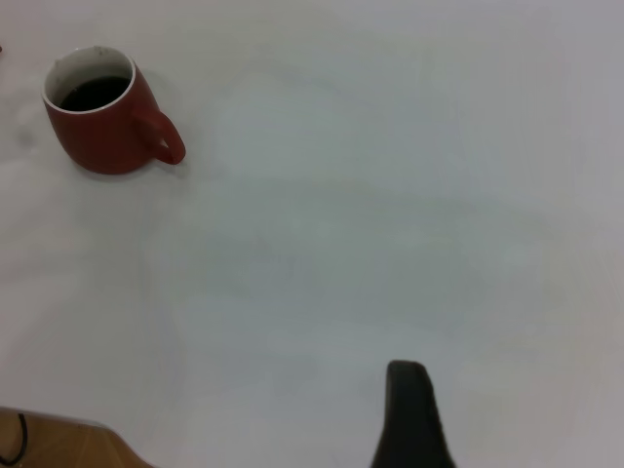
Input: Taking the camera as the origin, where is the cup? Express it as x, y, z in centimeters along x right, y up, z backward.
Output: (-18.2, 9.7, -51.9)
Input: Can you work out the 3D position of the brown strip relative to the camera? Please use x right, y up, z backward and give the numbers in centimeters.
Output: (-19.1, -15.9, -46.2)
